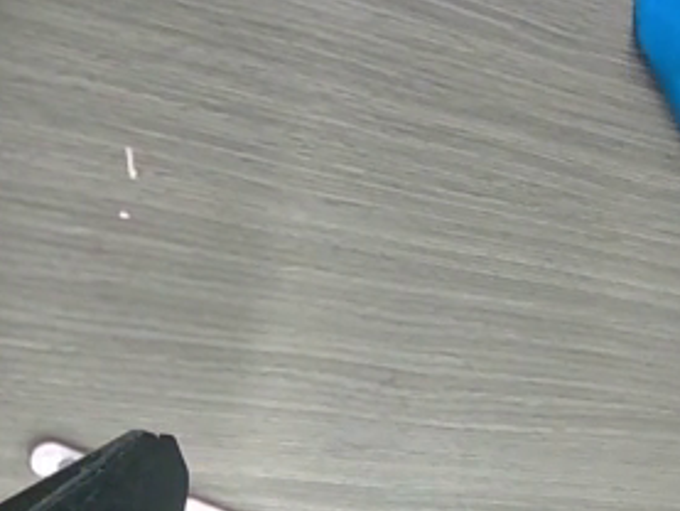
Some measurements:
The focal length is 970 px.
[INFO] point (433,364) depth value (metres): 0.37
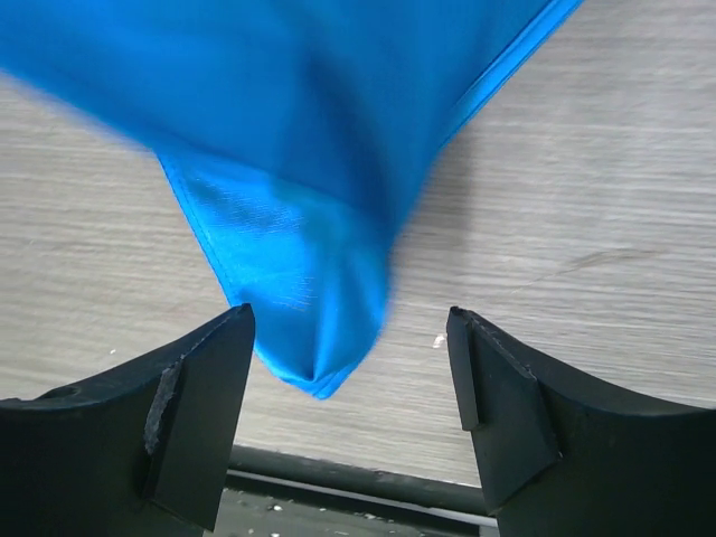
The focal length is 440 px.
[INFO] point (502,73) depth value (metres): 0.17
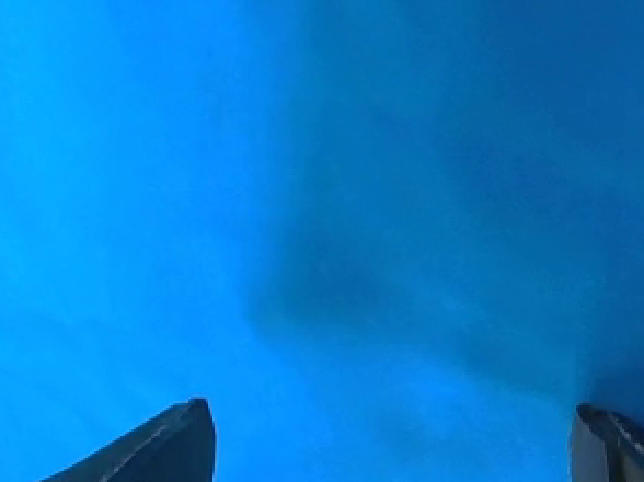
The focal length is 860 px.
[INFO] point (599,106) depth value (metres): 0.12
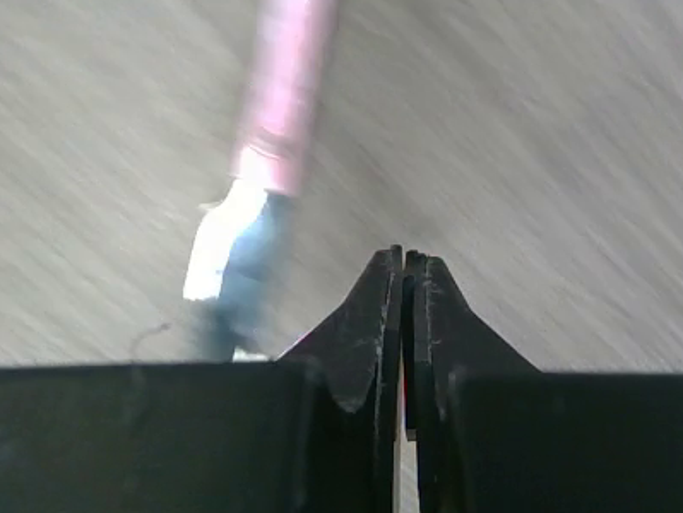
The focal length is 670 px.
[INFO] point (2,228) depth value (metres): 0.19
